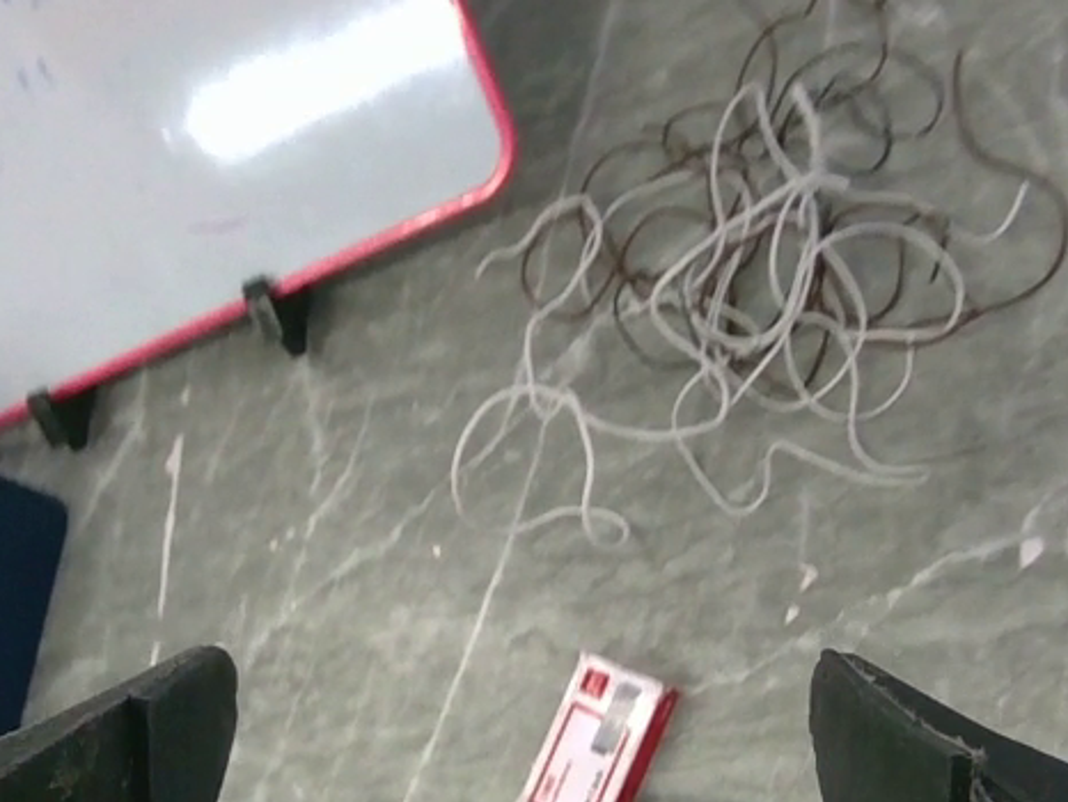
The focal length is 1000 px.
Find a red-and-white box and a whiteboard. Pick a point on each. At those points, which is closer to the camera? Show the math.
Red-and-white box: pixel (610, 720), depth ≈ 37.6 cm
Whiteboard: pixel (30, 170), depth ≈ 49.3 cm
Depths: 37.6 < 49.3
Closer to the camera: red-and-white box
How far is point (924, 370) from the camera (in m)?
0.383
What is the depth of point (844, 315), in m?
0.400
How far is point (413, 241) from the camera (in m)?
0.506
